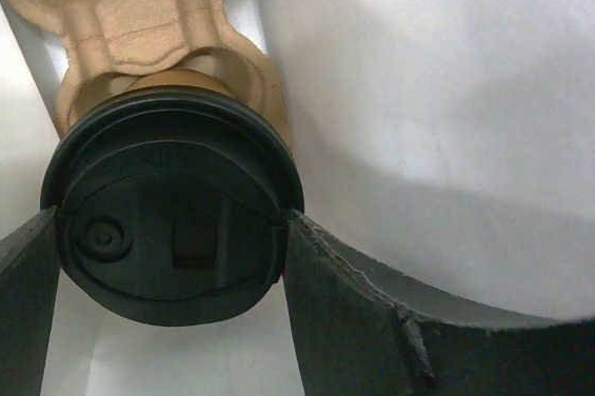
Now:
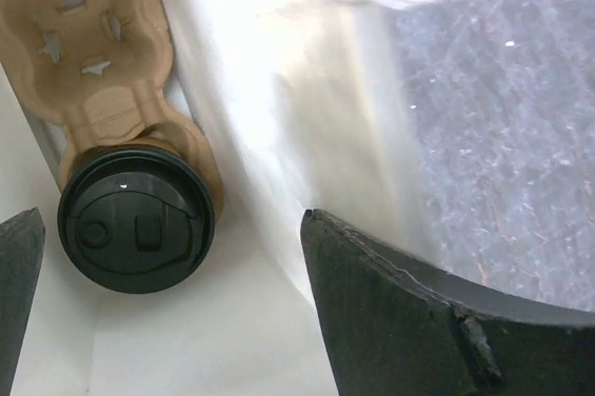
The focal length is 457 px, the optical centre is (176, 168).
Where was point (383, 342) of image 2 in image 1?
on the gripper
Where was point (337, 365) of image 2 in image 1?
on the gripper
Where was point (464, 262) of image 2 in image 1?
hidden
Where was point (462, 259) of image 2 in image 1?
hidden
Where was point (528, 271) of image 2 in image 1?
hidden
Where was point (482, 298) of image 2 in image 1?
on the gripper
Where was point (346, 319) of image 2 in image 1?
on the gripper
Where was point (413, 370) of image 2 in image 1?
on the gripper
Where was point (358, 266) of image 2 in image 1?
on the gripper
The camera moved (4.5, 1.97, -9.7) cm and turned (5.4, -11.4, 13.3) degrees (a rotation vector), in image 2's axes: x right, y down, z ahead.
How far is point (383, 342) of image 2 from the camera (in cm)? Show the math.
In image 1: it moves with the camera, so can't triangulate
Estimated depth: about 9.2 cm
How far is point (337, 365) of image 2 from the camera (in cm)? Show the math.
In image 1: it moves with the camera, so can't triangulate
Estimated depth: about 11.7 cm
